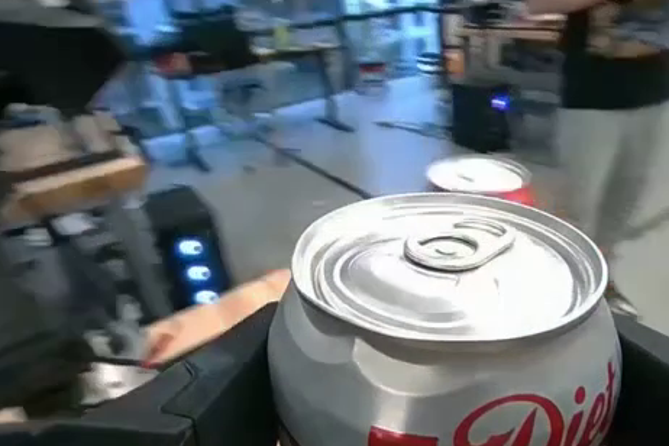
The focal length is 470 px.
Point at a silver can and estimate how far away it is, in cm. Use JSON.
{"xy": [445, 352], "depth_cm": 6.4}
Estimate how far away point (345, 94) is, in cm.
482.9
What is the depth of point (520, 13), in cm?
316.7
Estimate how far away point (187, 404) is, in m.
0.062
